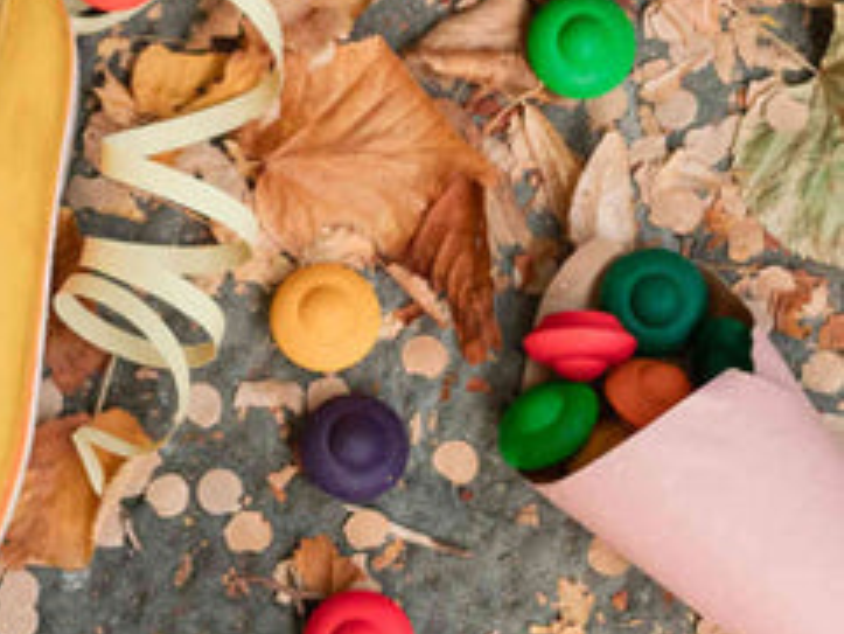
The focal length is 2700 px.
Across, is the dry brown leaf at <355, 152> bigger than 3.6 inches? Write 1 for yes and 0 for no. 0
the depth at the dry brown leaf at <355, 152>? About 68.3 centimeters.
